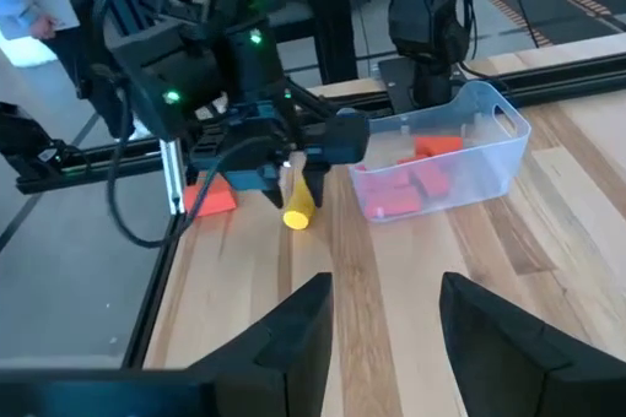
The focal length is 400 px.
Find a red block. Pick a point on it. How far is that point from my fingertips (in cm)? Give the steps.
Where the fingertips would meet: pixel (387, 290), depth ≈ 10.9 cm
Red block: pixel (389, 201), depth ≈ 43.4 cm
Ahead = object depth - fingertip depth = 43.4 - 10.9 = 32.5 cm
Right of the fingertips ≈ 3.3 cm
Down from the fingertips ≈ -4.1 cm
Total distance = √(ahead² + right² + down²) = √(32.5² + 3.3² + (-4.1)²) = 32.9 cm
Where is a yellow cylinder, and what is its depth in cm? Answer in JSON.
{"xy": [300, 209], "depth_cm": 45.5}
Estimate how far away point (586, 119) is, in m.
0.539
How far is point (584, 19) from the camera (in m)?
2.712
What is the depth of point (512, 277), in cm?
38.1
